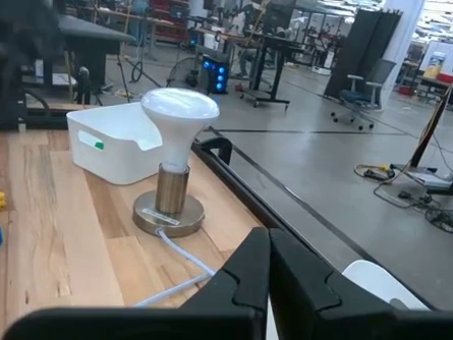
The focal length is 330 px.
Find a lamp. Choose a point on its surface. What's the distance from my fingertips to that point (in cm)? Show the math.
Where the fingertips would meet: pixel (268, 241), depth ~ 10.9 cm
Lamp: pixel (180, 110), depth ~ 37.1 cm
Ahead = object depth - fingertip depth = 37.1 - 10.9 = 26.2 cm
Right of the fingertips ~ -7.3 cm
Down from the fingertips ~ -10.2 cm
Total distance = sqrt(ahead**2 + right**2 + down**2) = sqrt(26.2**2 + (-7.3)**2 + (-10.2)**2) = 29.0 cm
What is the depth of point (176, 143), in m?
0.402
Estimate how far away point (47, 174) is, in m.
0.507
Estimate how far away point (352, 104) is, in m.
5.178
